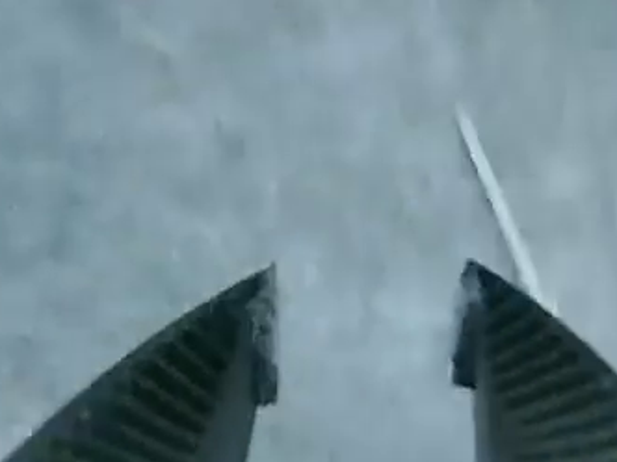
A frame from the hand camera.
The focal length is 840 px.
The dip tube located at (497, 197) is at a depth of 22.5 cm.
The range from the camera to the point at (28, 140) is 24.3 cm.
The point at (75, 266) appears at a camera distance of 25.3 cm.
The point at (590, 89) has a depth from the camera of 21.2 cm.
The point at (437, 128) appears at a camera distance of 22.2 cm.
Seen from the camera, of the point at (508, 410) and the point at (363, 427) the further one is the point at (363, 427).
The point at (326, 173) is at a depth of 23.1 cm.
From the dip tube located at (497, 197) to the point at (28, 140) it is 13.3 cm.
